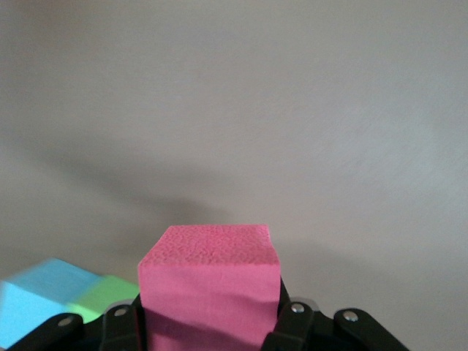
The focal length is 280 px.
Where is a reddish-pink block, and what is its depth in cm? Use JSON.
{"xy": [210, 278], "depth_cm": 11.6}
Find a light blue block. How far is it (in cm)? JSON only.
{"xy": [36, 294], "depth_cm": 23.9}
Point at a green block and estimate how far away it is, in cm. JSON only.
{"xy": [112, 289], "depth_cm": 27.2}
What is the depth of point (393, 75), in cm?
25.3
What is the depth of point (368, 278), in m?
0.266
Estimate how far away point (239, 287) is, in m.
0.116
